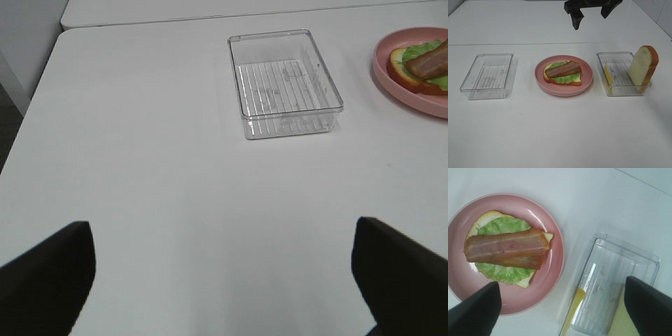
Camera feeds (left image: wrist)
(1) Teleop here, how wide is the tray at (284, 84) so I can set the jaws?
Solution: I'd estimate 14.0 cm.
